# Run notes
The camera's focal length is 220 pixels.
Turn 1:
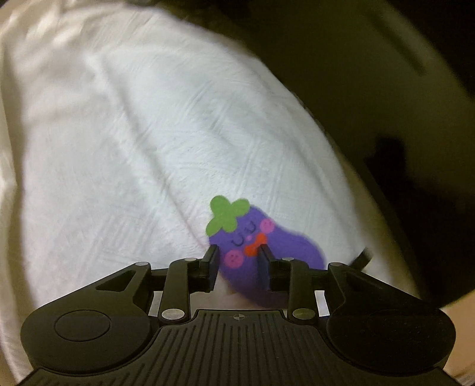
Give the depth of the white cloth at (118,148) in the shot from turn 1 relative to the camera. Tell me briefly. Looks like 18 cm.
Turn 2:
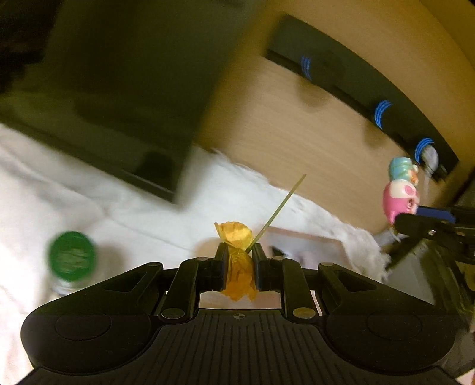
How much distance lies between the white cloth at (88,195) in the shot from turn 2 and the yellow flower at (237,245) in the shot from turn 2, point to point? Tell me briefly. About 28 cm apart.
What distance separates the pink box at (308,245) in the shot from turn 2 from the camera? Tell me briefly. I'd say 41 cm.
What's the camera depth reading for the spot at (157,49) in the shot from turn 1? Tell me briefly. 23 cm from the camera.
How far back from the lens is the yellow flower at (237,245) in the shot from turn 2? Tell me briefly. Roughly 14 cm from the viewpoint.
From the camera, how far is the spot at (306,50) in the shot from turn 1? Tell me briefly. Depth: 26 cm.
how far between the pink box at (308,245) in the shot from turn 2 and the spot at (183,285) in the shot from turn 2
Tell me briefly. Estimated: 38 cm.
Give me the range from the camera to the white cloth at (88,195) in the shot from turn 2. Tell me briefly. Its depth is about 29 cm.
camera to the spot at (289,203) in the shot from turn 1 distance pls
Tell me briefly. It's 23 cm away.
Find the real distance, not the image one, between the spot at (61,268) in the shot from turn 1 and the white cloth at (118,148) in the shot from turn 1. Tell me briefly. roughly 12 cm
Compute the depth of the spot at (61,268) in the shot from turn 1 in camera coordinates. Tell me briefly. Roughly 12 cm from the viewpoint.
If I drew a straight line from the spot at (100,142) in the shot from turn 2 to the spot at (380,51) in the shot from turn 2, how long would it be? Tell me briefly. Roughly 45 cm.
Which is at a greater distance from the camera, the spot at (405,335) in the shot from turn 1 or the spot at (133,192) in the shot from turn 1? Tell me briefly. Farther: the spot at (133,192) in the shot from turn 1
